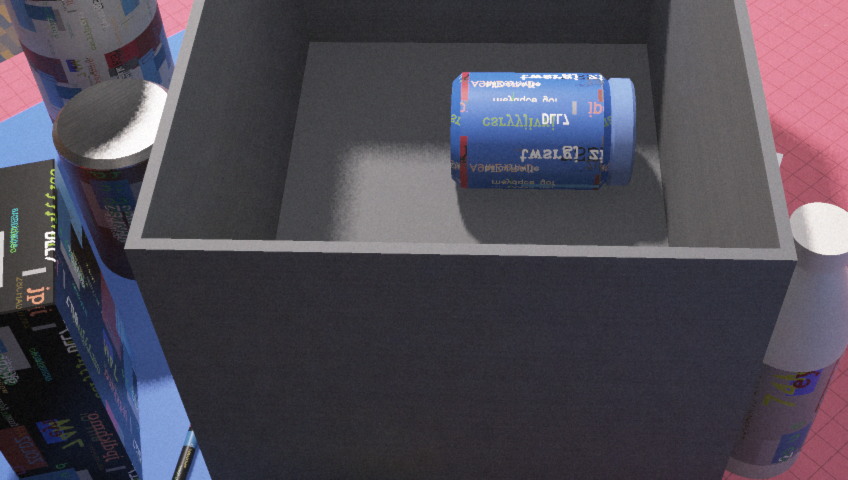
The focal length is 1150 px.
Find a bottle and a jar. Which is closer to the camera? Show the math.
Bottle: pixel (798, 347), depth: about 52.4 cm
Jar: pixel (542, 131), depth: about 69.7 cm
Comparison: 52.4 < 69.7
Closer: bottle
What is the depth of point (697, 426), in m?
0.53
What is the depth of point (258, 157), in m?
0.68
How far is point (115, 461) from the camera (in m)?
0.60
